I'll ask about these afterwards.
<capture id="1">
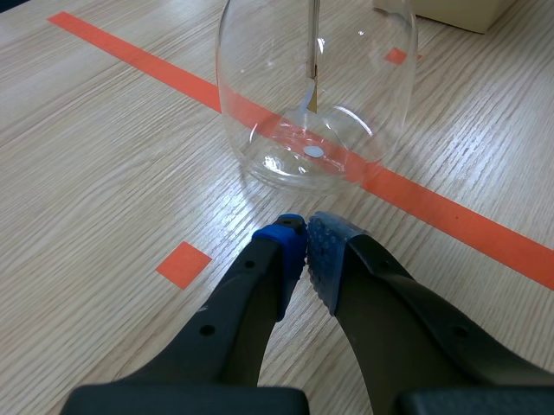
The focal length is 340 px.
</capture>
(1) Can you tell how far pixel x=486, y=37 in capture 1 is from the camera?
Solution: Around 255 mm
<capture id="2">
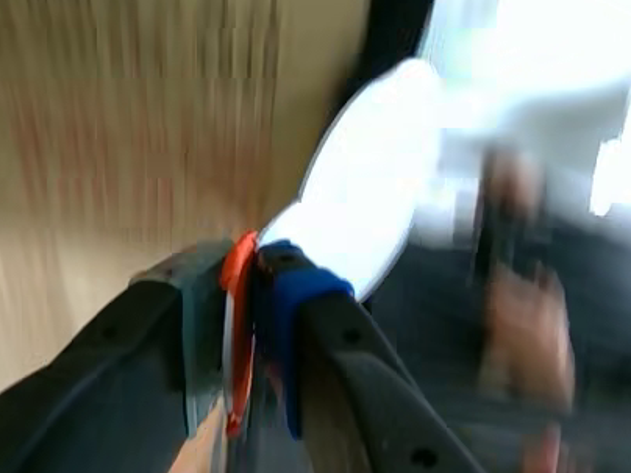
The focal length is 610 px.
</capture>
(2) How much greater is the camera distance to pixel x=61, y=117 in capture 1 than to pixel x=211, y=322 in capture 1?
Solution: Around 173 mm
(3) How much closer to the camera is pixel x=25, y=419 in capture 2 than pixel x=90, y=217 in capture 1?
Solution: 124 mm
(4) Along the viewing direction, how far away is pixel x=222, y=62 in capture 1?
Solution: Around 147 mm
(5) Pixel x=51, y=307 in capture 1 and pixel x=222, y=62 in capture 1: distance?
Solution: Around 139 mm
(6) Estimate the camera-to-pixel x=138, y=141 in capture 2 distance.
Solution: Around 151 mm
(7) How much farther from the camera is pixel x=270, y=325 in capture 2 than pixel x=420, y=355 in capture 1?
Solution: 29 mm
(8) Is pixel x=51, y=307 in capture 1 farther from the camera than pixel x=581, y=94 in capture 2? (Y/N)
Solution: N
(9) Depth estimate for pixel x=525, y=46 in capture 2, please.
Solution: Around 2572 mm
